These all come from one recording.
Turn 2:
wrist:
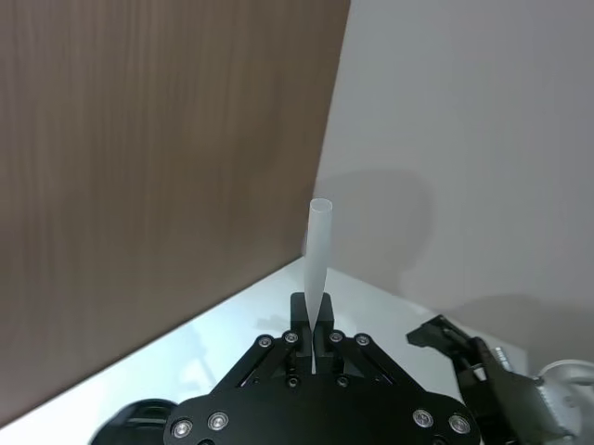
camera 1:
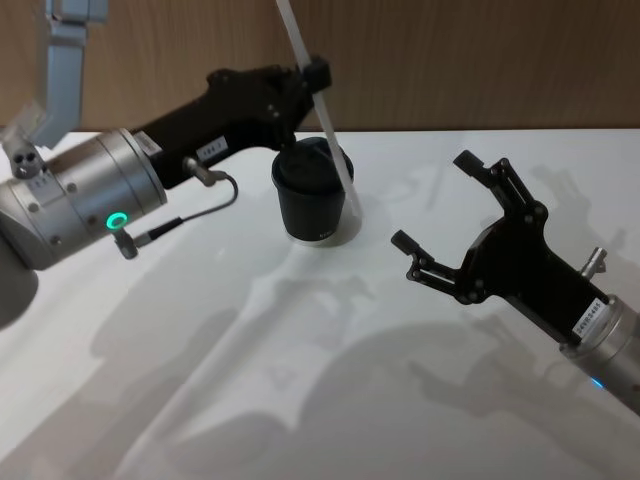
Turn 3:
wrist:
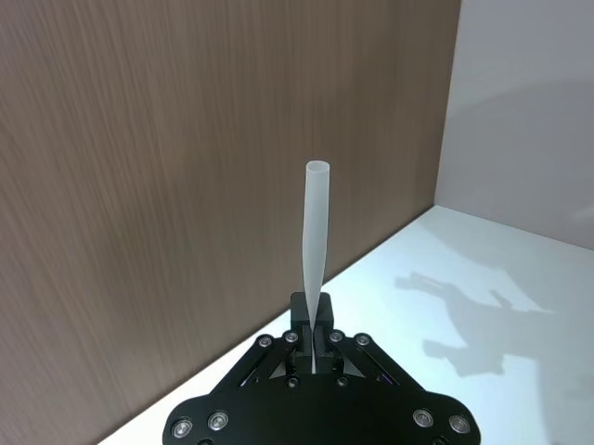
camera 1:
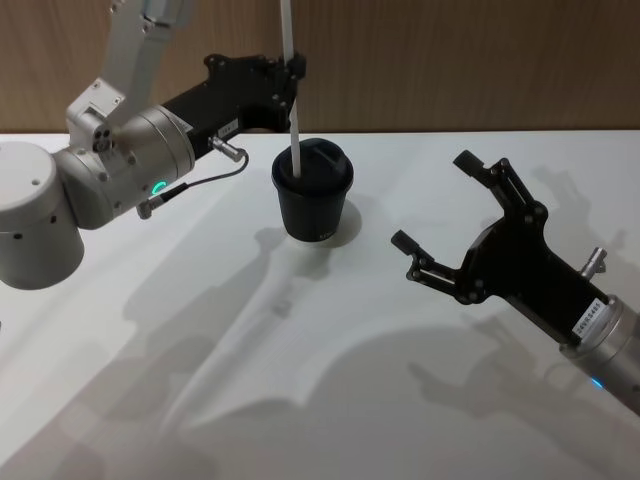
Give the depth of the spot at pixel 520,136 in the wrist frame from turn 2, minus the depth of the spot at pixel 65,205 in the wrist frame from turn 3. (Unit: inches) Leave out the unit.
12.9
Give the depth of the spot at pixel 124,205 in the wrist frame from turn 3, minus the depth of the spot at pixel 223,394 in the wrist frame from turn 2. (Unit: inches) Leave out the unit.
7.5
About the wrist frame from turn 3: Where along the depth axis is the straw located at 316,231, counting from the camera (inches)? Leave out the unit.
5.6
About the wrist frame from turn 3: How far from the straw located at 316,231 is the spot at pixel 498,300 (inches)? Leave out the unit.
18.7
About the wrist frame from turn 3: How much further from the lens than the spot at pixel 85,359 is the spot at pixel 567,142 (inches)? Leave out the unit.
10.0
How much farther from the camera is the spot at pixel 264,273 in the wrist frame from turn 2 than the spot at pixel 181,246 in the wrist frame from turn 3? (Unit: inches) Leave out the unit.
16.1
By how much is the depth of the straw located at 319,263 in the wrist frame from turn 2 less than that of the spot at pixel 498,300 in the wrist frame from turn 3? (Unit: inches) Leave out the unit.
14.0
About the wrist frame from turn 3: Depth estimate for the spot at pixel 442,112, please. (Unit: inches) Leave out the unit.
26.7
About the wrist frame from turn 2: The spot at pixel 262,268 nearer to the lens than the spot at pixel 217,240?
no
